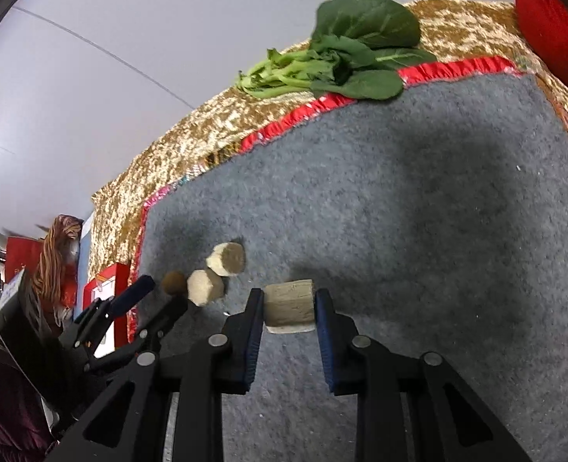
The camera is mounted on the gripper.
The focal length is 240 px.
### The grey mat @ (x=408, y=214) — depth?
Its depth is about 110 mm.

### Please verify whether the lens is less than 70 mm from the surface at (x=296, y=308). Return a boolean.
false

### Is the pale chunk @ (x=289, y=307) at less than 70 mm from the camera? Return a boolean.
false

